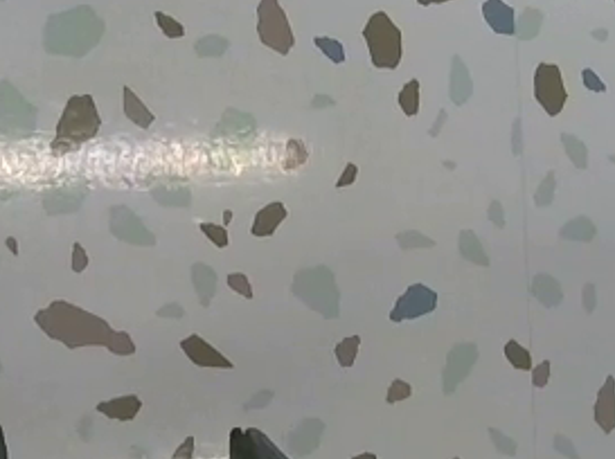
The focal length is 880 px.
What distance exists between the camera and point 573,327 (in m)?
0.339

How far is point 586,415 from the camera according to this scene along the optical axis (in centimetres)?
34.0

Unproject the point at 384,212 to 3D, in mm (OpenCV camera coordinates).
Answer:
(24, -5, 303)

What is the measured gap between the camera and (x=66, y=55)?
0.254 metres

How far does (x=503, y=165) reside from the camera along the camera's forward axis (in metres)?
0.328

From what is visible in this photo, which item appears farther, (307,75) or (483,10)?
(483,10)

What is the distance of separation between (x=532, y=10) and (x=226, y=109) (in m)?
0.127

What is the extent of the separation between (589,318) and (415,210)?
0.279 ft

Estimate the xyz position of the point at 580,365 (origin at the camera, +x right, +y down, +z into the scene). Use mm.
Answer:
(99, 51, 340)

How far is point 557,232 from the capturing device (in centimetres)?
33.8

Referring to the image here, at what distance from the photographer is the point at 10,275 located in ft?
0.792

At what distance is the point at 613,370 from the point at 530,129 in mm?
96

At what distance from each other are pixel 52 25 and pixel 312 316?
121mm

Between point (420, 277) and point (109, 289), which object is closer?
point (109, 289)

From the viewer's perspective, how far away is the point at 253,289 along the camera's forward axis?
10.94 inches

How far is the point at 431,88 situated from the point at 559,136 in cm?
5.7

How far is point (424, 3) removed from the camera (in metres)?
0.315

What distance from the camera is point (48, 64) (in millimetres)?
251

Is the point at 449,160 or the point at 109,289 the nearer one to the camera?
the point at 109,289

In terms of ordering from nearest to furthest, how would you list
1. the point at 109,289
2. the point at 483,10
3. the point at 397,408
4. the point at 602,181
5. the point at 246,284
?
the point at 109,289
the point at 246,284
the point at 397,408
the point at 483,10
the point at 602,181

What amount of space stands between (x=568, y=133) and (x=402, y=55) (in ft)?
0.246

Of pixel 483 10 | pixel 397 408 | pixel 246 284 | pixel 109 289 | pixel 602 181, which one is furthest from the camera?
pixel 602 181

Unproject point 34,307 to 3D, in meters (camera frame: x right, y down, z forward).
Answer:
(-0.078, 0.022, 0.244)
